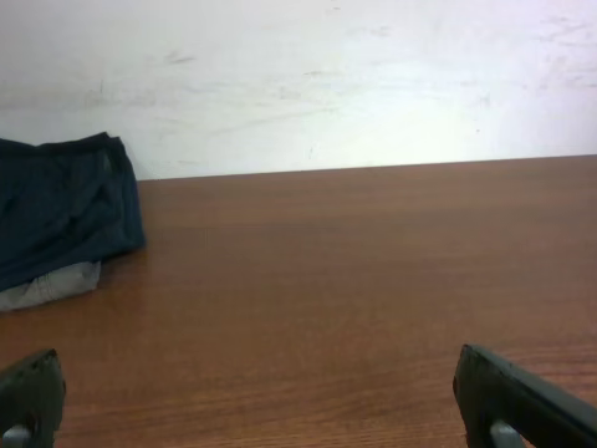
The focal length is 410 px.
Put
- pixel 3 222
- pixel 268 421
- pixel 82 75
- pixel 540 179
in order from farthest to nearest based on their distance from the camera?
pixel 540 179
pixel 82 75
pixel 3 222
pixel 268 421

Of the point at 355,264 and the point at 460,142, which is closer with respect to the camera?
the point at 355,264

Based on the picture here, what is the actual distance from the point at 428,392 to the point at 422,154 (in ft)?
1.475

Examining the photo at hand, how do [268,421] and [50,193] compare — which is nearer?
[268,421]

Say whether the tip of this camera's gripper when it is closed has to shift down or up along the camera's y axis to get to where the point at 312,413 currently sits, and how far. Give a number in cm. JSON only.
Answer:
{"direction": "down", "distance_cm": 9.7}

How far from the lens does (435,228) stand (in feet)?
1.638

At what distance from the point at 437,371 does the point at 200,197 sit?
1.234 ft

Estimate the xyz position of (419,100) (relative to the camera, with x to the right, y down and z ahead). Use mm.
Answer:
(180, -186, 624)

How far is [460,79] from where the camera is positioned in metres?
0.618

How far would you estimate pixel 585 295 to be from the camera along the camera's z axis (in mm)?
399

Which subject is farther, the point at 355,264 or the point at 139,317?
the point at 355,264

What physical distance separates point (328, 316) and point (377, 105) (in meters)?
0.374

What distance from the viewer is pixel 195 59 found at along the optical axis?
0.542m

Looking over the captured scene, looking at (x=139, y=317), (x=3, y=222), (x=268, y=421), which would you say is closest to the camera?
(x=268, y=421)

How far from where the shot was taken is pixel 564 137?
0.695 m

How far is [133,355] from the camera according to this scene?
315 mm

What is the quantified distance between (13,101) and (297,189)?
420 mm

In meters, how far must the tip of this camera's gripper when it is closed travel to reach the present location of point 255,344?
0.247

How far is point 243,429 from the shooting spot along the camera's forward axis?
26.6 cm

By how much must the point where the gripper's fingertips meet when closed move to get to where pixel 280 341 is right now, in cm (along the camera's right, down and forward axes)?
(-0.6, 6.4, 24.0)

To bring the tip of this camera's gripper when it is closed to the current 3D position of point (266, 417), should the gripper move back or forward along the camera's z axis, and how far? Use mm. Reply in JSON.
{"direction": "forward", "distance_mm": 180}

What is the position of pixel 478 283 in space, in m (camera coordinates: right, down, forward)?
(0.175, 0.058, 0.410)

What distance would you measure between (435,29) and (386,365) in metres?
0.476

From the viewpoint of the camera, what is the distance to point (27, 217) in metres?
0.420

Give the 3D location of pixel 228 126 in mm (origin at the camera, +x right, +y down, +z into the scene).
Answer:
(-105, -145, 594)

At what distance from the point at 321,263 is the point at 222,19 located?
0.348 m

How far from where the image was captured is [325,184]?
600mm
